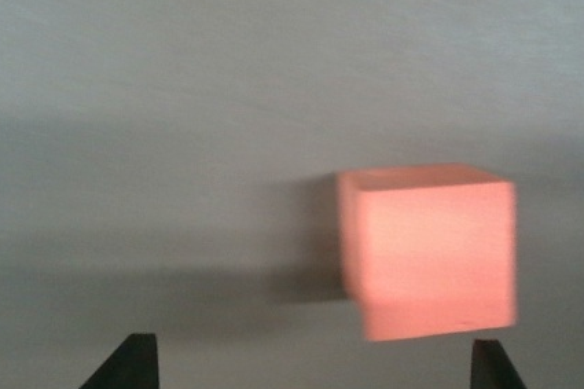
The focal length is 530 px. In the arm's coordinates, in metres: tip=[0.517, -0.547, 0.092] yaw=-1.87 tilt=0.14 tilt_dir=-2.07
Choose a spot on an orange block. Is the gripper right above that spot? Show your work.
Orange block: pixel (429, 230)
Going straight down, the gripper lands at: (300, 278)
Gap right in the image ≈ 0.045 m
Gap up in the image ≈ 0.035 m
Image right, in the arm's axes = (cos(yaw), sin(yaw)) = (cos(-1.87), sin(-1.87)) = (-0.295, -0.956)
Image up, in the arm's axes = (-sin(yaw), cos(yaw)) = (0.956, -0.295)
Move = gap right × image right + gap up × image up = 0.045 × (-0.295, -0.956) + 0.035 × (0.956, -0.295) = (0.020, -0.053) m
Target = tip + move = (0.517, -0.547) + (0.020, -0.053) = (0.537, -0.600) m
Distance to move = √(0.020² + (-0.053)²) = 0.057 m
Lined up (within 0.02 m)? 0.057 ≥ 0.02, so no
